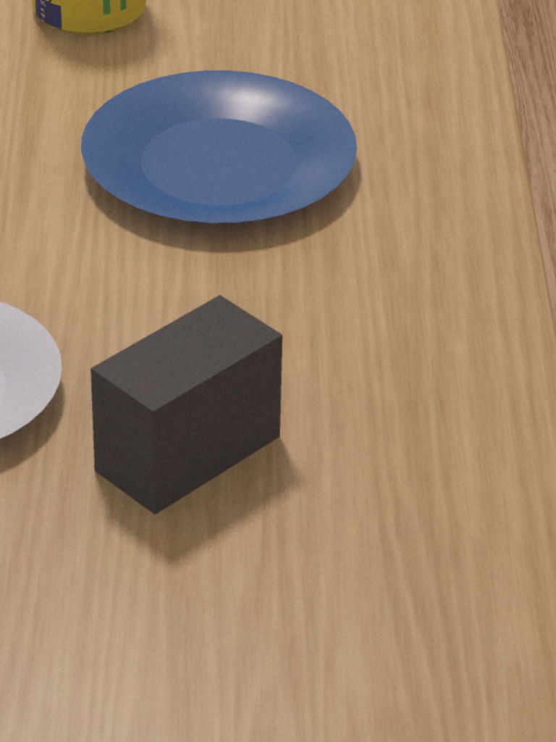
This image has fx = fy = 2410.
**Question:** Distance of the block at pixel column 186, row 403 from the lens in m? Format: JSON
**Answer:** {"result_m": 1.33}

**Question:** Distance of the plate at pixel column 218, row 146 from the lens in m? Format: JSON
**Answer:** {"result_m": 1.65}

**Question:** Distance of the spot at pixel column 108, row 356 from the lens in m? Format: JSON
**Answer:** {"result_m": 1.47}

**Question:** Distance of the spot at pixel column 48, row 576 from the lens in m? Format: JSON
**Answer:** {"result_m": 1.32}

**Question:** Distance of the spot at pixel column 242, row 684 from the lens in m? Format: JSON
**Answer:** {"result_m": 1.26}

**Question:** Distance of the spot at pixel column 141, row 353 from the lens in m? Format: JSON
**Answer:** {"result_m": 1.35}

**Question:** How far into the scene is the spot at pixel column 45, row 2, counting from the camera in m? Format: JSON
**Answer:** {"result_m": 1.75}

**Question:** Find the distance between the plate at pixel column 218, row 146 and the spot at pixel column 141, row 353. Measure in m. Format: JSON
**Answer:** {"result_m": 0.33}

